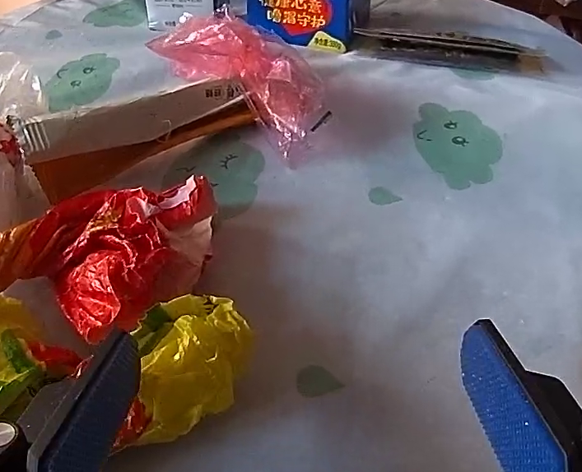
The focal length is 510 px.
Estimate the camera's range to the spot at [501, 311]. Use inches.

6.7 in.

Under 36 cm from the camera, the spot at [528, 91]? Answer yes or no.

Yes.

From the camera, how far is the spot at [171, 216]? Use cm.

17.5 cm.

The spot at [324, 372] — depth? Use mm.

156 mm.

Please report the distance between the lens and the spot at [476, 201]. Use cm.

21.2 cm.

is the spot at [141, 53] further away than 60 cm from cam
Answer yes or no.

No.

